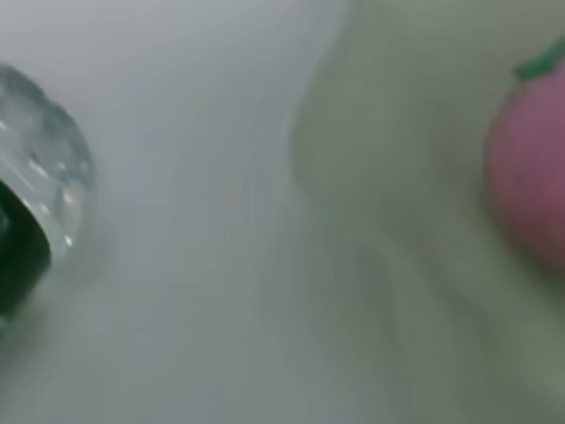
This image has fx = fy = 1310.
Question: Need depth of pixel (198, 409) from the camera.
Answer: ~0.321 m

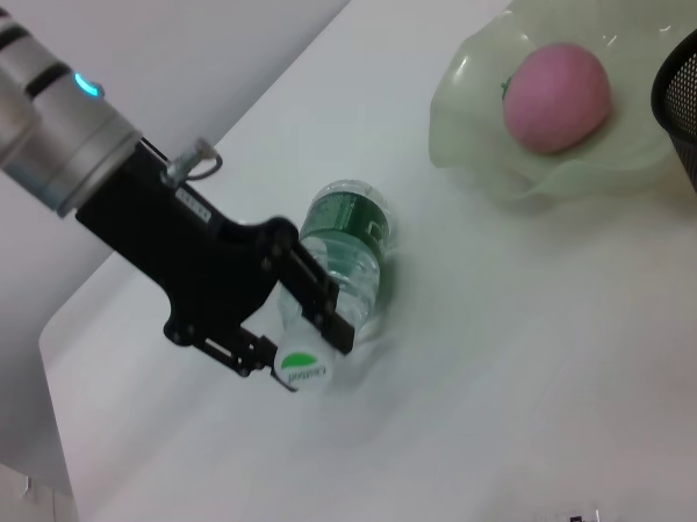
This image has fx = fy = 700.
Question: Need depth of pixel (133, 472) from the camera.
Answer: ~0.531 m

